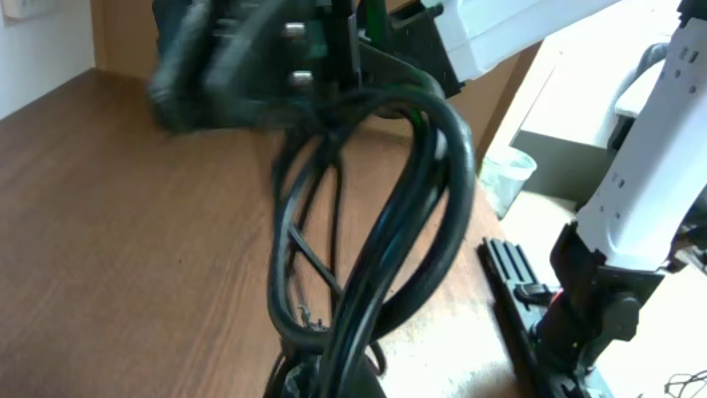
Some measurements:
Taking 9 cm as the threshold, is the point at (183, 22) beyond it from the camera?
yep
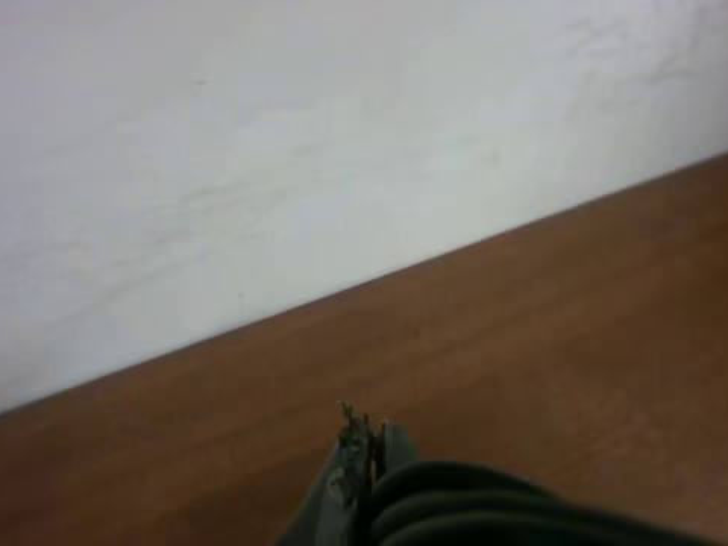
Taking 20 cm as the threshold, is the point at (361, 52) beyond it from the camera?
yep
